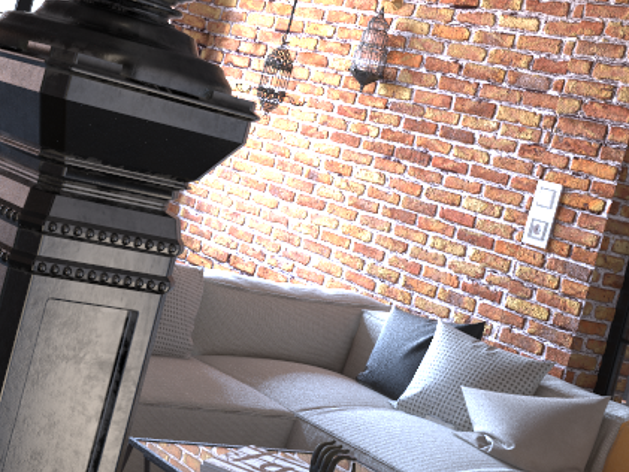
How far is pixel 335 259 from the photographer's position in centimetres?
617

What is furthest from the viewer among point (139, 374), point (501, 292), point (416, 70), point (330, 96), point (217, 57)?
point (217, 57)

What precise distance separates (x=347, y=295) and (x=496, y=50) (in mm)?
1208

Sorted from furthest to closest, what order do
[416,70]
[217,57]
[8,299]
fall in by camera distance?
1. [217,57]
2. [416,70]
3. [8,299]

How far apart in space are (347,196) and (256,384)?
1671 millimetres

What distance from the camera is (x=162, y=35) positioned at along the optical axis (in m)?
1.07

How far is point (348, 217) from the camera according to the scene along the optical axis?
242 inches

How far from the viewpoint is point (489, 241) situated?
5.45 metres

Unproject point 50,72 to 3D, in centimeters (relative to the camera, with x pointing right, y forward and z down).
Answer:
(-20, 100, -12)

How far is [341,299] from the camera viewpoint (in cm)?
550

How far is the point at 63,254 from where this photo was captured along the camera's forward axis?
1051mm

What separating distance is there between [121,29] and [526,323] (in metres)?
4.34

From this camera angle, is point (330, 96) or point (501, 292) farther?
point (330, 96)

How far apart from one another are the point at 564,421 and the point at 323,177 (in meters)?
2.25

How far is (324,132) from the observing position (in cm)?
636

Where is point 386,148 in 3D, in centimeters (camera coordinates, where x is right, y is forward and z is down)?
(32, 601, -40)

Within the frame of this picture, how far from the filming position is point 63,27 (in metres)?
1.03

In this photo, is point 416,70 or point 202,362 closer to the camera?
point 202,362

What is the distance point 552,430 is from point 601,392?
0.86 metres

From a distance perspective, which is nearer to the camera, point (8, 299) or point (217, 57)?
point (8, 299)

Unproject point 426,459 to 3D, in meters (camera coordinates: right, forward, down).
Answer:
(0.34, 4.14, 0.68)

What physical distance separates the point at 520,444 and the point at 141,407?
1.22 metres

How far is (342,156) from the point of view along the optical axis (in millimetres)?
6233
